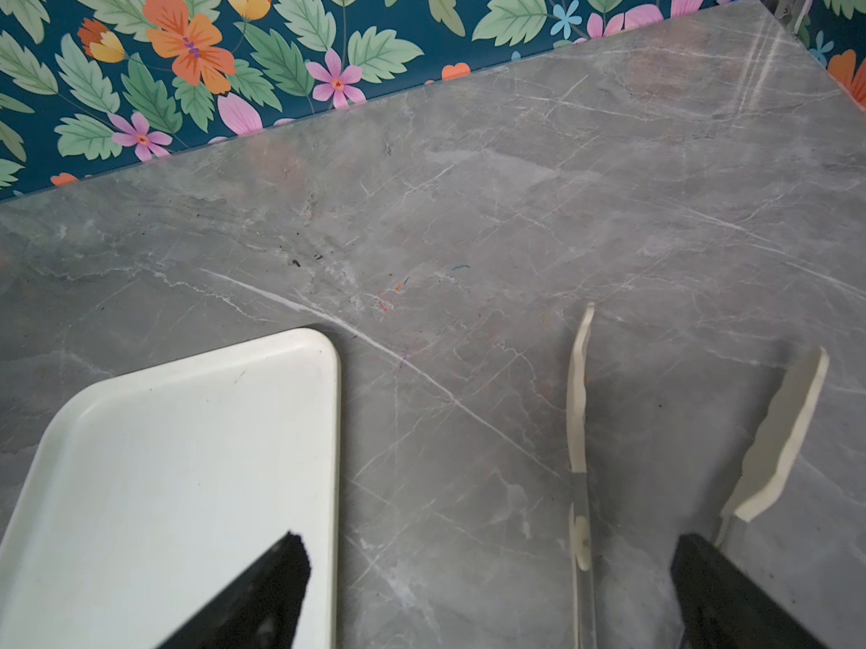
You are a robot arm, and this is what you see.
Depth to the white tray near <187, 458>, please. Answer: The distance between the lens and the white tray near <187, 458> is 25.4 cm.
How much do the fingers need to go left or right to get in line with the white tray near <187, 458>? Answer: I need to move sideways to line up with the white tray near <187, 458>, and the move is 19.6 cm left.
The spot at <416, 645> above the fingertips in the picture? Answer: No.
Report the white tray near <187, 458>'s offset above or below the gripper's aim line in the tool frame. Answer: The gripper's vertical error to the white tray near <187, 458>, expressed in its own frame, is 9.6 cm down.
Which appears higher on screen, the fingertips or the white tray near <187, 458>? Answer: In the photo, the white tray near <187, 458> appears higher than the fingertips.
